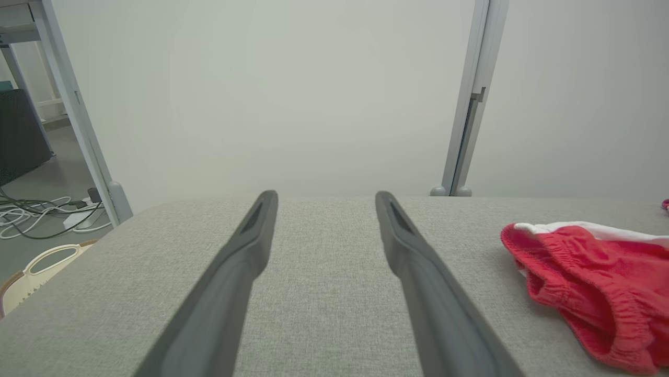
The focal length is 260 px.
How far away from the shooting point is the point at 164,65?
1.982 ft

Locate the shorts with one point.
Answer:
(585,283)

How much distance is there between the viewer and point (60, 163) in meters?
1.499

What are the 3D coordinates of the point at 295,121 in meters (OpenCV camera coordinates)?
(-0.100, -0.155, 0.651)

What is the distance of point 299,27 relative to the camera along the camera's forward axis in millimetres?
559

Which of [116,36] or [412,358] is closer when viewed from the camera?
[412,358]

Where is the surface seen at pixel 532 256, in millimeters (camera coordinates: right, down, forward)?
(176, 66, 222)

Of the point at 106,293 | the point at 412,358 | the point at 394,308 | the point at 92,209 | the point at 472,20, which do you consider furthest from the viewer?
the point at 92,209

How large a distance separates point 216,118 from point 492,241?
65.0 centimetres

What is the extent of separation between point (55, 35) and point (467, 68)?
1.001 meters

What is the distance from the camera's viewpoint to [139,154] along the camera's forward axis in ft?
2.345

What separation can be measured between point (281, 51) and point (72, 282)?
0.544m

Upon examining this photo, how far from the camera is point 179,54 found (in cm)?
59.2

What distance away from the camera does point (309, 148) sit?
682 millimetres

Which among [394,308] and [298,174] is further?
[298,174]

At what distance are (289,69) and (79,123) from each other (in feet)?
2.105

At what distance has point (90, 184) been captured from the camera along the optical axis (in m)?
1.243

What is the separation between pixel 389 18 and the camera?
54.4 cm
